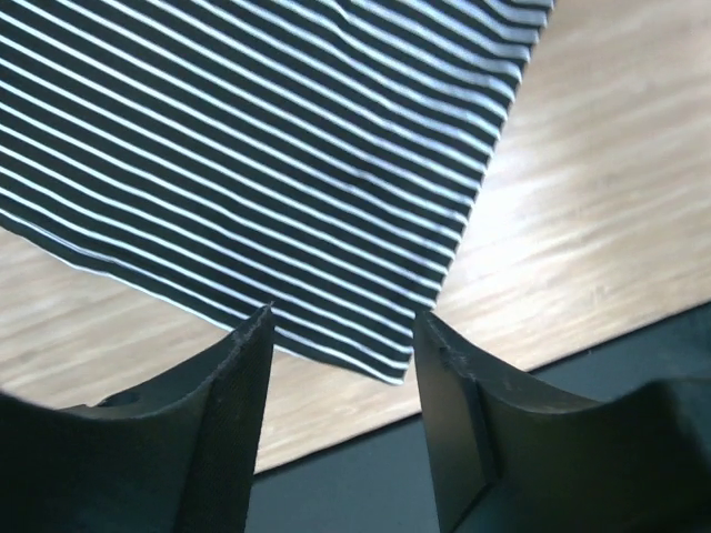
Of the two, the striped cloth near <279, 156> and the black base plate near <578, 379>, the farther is the black base plate.
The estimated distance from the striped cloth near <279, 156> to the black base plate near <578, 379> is 21.7 cm.
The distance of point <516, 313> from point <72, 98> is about 26.0 cm.
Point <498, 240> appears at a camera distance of 24.4 cm.
